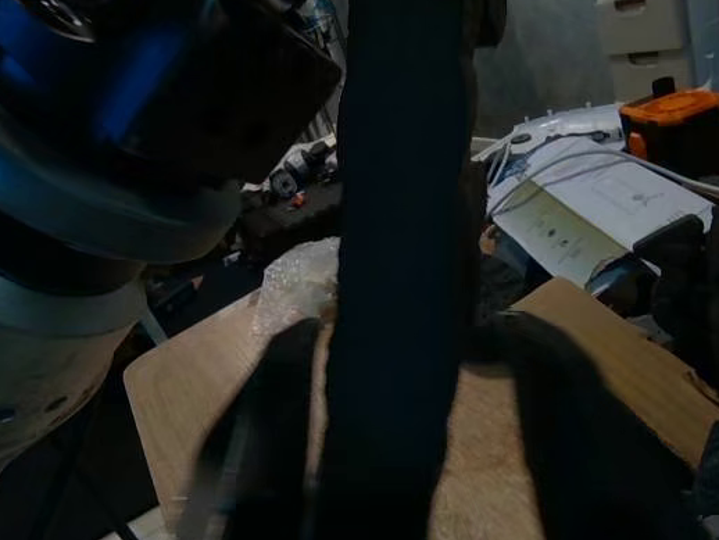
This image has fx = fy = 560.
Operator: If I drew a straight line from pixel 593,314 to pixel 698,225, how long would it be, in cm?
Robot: About 7.5 cm.
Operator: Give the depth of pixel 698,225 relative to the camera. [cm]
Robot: About 29.6 cm.
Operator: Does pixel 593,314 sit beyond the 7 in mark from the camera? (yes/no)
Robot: Yes.
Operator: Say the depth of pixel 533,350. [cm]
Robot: About 8.0 cm.
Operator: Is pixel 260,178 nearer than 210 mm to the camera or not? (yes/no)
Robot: Yes.
